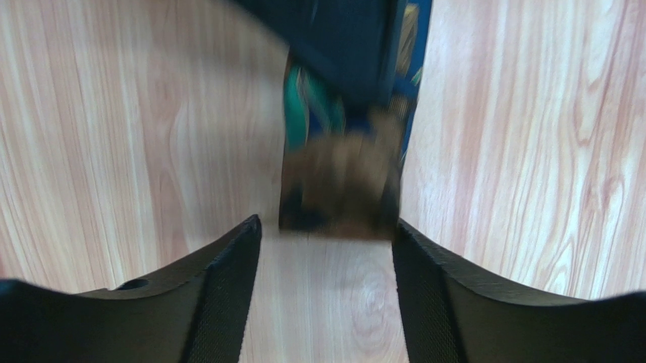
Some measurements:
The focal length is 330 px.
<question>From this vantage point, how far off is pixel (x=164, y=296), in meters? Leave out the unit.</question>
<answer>0.063</answer>
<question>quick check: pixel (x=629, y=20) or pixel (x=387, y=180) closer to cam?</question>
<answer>pixel (x=387, y=180)</answer>
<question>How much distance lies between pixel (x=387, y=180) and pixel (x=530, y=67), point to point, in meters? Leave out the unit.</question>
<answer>0.092</answer>
